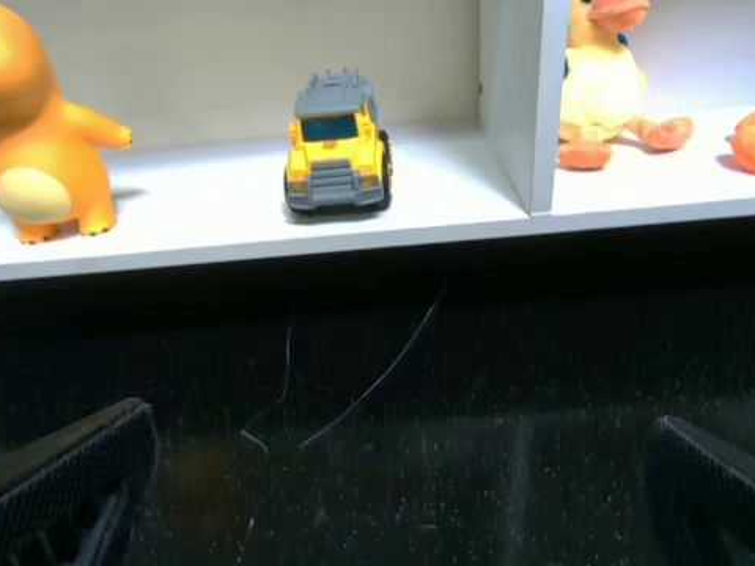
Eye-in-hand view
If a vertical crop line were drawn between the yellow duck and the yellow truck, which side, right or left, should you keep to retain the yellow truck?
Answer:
left
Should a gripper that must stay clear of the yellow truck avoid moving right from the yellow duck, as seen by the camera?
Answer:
no
